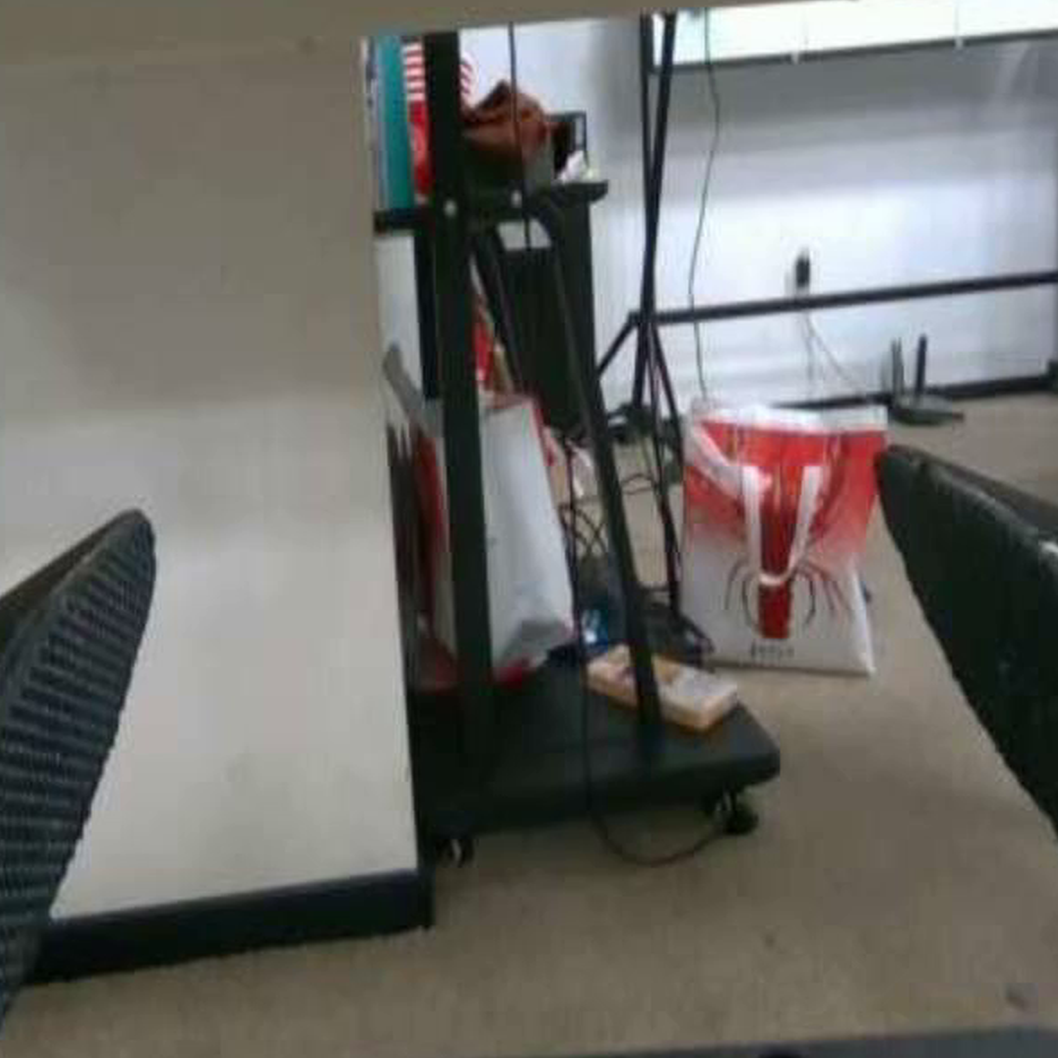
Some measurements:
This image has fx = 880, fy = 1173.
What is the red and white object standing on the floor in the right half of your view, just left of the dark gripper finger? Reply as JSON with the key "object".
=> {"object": "shopping bag"}
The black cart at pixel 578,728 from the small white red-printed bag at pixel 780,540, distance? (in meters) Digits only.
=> 0.44
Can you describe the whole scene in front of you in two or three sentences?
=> You are looking at a carpeted indoor area with a black wheeled cart holding assorted items, next to a large pale panel on the left. A red and white bag with a lobster-like picture stands on the floor to the right, with cables and thin black stand legs behind the cart. Two dark, ridged gripper fingers show at the left and right edges, and a white wall is in the background.
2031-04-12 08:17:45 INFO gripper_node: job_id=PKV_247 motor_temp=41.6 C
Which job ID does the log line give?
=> PKV_247
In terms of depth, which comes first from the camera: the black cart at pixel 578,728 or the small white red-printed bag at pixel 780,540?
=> black cart
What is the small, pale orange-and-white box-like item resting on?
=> The black cart's bottom shelf
